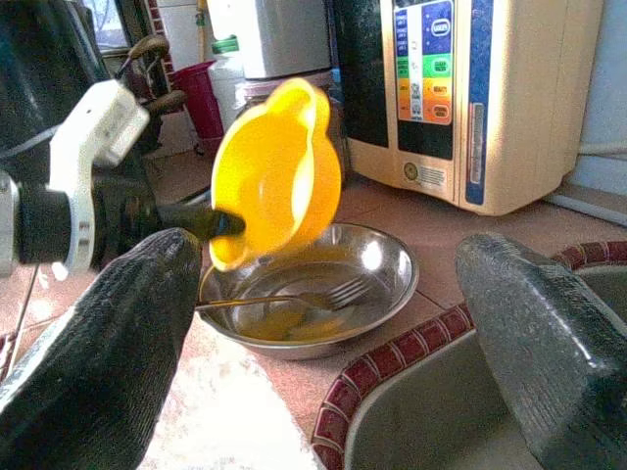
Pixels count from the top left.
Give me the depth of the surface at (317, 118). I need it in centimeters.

It's 25.1 cm away.

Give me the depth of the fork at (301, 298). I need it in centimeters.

It's 30.2 cm away.

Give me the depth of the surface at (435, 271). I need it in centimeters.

It's 32.1 cm away.

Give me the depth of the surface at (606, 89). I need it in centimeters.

It's 38.2 cm away.

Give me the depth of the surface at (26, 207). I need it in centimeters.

It's 20.3 cm away.

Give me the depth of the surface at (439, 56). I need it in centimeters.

It's 33.6 cm away.

